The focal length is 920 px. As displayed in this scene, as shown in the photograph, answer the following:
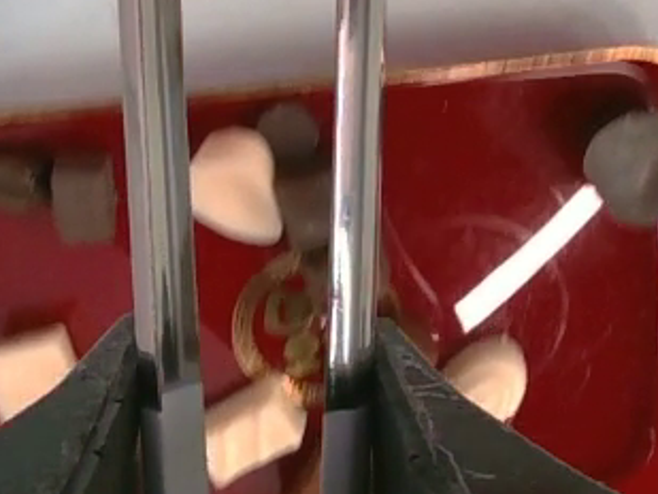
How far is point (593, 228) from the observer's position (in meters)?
0.29

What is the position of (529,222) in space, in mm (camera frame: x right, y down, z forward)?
(62, -8, 291)

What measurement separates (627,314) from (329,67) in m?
0.13

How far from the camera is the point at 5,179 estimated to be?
0.27m

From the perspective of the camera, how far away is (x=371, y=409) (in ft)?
0.39

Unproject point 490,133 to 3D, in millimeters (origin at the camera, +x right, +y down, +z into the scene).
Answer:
(48, -35, 280)

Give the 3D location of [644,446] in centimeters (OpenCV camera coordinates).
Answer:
(10.8, 6.8, 32.3)

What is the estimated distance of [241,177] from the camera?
262 millimetres

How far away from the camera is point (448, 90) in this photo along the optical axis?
0.28 metres

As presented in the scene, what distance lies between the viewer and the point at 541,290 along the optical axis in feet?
0.99

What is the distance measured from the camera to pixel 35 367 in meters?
0.28

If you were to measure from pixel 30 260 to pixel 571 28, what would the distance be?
18.1 cm

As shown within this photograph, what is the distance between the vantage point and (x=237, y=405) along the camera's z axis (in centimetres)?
30.2

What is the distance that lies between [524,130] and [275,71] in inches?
3.05

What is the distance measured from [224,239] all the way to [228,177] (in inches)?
1.20

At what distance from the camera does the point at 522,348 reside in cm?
30.8

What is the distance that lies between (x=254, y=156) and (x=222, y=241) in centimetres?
3.7

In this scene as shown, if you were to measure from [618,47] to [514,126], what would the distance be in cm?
3.8
